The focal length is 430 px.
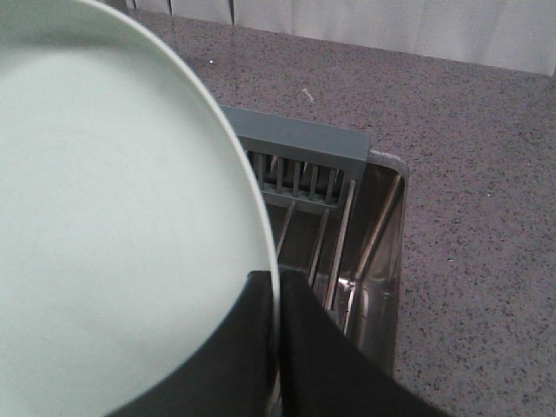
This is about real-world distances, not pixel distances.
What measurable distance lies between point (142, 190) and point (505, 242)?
0.899 feet

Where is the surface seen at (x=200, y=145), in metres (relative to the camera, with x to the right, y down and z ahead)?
(-0.025, -0.016, 0.141)

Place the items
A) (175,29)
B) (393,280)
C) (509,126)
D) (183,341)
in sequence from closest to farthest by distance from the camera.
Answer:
(183,341) < (393,280) < (509,126) < (175,29)

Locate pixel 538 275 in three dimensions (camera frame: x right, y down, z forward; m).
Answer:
(0.178, 0.056, 0.298)

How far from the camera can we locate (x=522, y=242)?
31.8 cm

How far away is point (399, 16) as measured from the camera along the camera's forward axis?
0.472 metres

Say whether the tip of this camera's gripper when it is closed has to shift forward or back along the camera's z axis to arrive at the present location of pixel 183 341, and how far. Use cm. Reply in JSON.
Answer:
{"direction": "forward", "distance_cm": 2.3}

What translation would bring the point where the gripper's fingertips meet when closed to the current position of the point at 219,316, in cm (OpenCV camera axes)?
(-1.9, 0.9, 1.9)

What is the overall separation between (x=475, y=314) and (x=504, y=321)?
17mm

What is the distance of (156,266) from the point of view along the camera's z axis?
148 mm

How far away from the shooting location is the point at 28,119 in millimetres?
161

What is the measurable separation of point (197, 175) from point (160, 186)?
0.015m

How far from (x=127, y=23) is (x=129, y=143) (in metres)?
0.038

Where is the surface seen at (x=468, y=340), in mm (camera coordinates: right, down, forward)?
(117, 90, 267)

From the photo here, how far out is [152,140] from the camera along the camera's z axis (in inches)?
5.77

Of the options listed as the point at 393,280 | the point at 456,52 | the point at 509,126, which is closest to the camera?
the point at 393,280

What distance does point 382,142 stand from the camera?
15.47 inches

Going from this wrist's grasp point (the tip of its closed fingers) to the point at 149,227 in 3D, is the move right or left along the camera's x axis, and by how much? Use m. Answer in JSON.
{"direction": "left", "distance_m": 0.044}

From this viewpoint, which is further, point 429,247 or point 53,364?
point 429,247

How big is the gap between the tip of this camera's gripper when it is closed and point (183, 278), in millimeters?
40

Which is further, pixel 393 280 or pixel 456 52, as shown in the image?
pixel 456 52

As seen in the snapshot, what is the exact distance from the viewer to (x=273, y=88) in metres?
0.446

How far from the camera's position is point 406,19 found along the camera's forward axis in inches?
18.56

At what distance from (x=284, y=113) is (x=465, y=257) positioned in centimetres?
20.8

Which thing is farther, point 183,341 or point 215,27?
point 215,27

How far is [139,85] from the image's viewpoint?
5.77 inches

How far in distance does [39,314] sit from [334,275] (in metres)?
0.210
